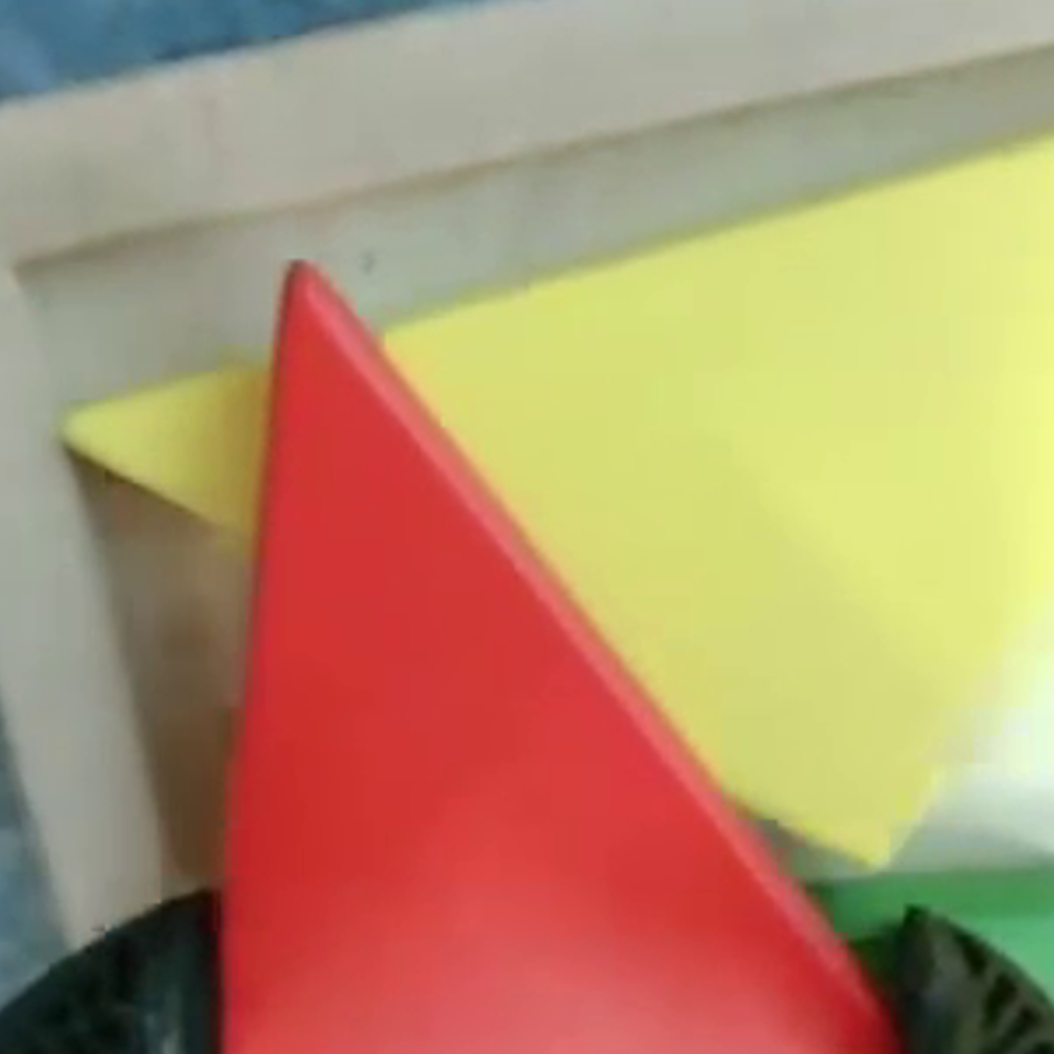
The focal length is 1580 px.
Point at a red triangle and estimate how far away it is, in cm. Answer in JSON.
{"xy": [537, 999], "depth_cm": 10.8}
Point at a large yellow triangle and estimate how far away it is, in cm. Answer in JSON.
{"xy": [817, 442], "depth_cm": 10.6}
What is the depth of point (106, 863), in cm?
11.8
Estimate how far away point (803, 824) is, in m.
0.115
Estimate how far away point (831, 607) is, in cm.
10.9
